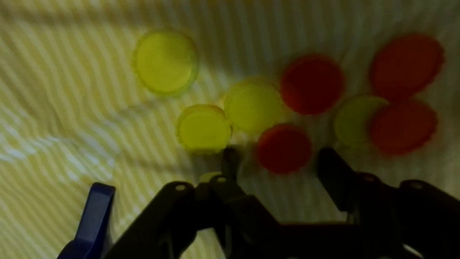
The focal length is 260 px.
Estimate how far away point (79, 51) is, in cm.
13.4
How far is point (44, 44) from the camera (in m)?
0.13
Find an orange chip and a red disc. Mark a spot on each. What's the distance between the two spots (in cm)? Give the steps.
Orange chip: at (409, 59), depth ≈ 12.4 cm
Red disc: at (283, 151), depth ≈ 14.9 cm
Gap in the image plane ≈ 7.1 cm
Depth gap = 14.9 - 12.4 = 2.5 cm
Total distance = sqrt(gap in the image plane^2 + depth gap^2) = sqrt(7.1^2 + 2.5^2) = 7.5 cm
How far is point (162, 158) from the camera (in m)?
0.16
